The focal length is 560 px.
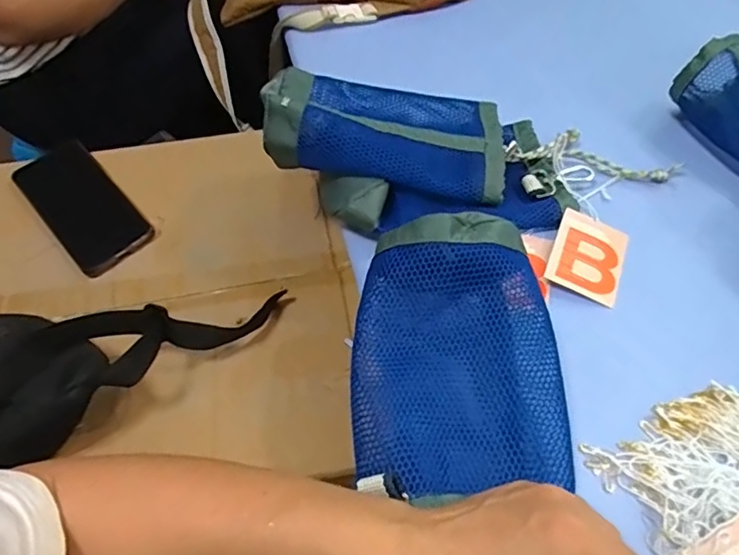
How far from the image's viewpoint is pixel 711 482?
312mm

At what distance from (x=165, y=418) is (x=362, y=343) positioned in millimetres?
179

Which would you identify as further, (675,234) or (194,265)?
(194,265)

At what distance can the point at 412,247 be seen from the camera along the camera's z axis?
375 millimetres

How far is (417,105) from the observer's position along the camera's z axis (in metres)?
0.523

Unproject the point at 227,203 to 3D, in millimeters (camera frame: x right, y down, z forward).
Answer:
(-152, -80, 605)

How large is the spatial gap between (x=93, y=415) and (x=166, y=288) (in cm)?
14.0

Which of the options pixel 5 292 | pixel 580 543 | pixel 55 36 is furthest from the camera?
pixel 55 36

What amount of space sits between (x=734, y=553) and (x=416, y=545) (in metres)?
0.173

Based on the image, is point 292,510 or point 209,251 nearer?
point 292,510

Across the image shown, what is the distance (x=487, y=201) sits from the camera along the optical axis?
1.539ft

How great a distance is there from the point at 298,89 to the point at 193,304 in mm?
220

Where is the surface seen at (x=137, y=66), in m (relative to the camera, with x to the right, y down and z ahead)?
(-0.415, -0.379, 1.007)

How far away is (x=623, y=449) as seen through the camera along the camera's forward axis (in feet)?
1.118

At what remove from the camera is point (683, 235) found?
46.2 cm

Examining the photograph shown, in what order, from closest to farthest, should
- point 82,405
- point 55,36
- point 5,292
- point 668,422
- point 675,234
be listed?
point 668,422, point 82,405, point 675,234, point 5,292, point 55,36

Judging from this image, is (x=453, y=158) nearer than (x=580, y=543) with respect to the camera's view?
No

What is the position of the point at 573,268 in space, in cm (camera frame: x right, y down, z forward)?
(15.5, -0.7, 42.6)

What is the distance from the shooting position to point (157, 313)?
0.453m

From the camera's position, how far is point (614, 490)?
0.328 m

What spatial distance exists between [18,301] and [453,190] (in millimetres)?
423

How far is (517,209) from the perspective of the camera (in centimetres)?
48.1

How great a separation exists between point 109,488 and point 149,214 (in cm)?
34.5
